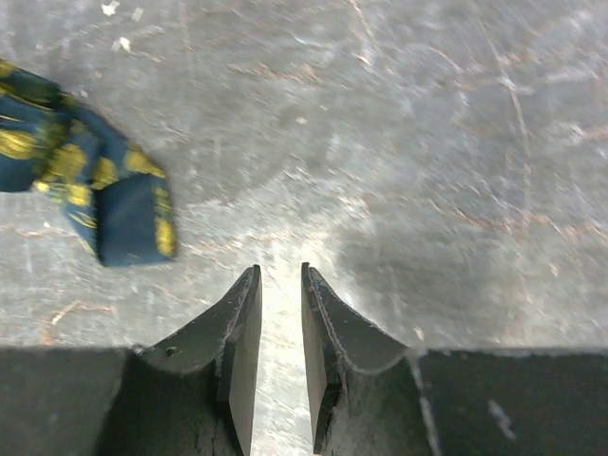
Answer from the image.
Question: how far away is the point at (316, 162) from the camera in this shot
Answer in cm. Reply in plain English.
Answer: Seen from the camera, the point at (316, 162) lies at a depth of 19.1 cm.

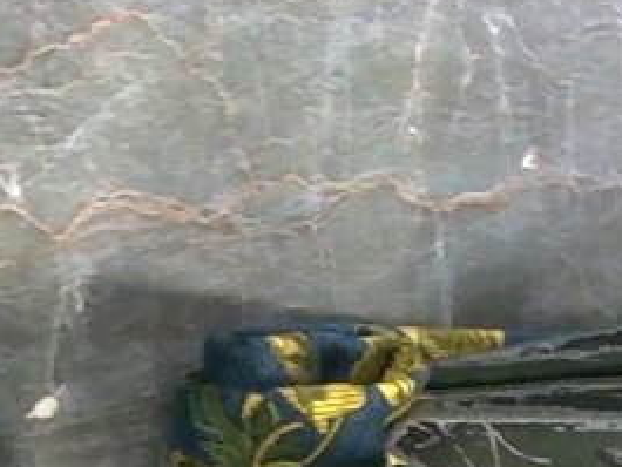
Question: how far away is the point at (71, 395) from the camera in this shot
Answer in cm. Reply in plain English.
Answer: Seen from the camera, the point at (71, 395) lies at a depth of 15.0 cm.

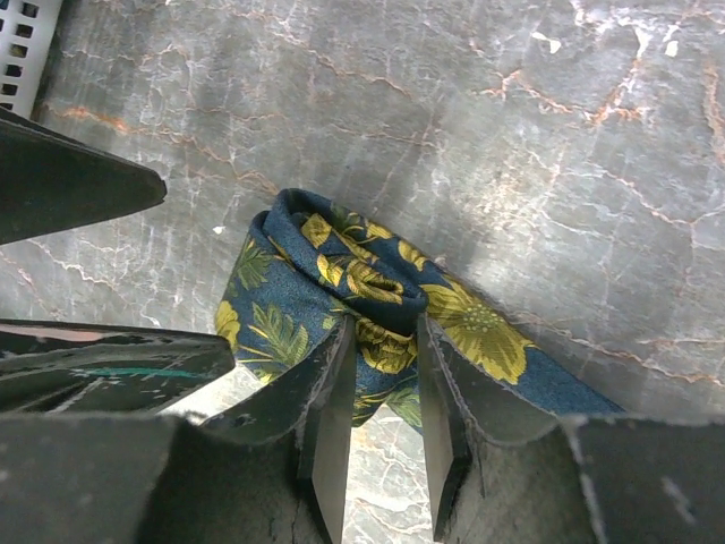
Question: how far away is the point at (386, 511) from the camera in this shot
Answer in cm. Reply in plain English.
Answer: Seen from the camera, the point at (386, 511) lies at a depth of 18.7 cm.

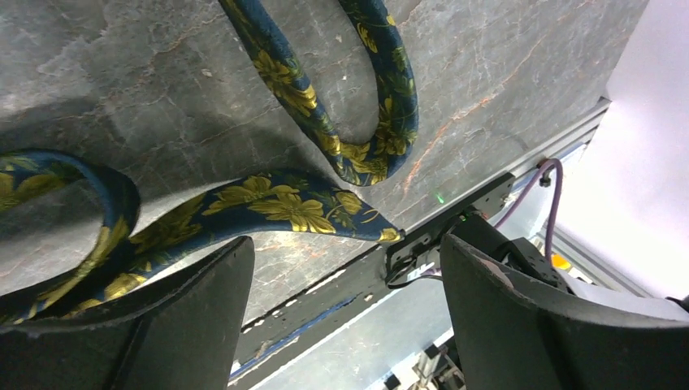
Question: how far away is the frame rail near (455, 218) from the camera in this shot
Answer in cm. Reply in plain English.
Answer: Seen from the camera, the frame rail near (455, 218) lies at a depth of 40.7 cm.

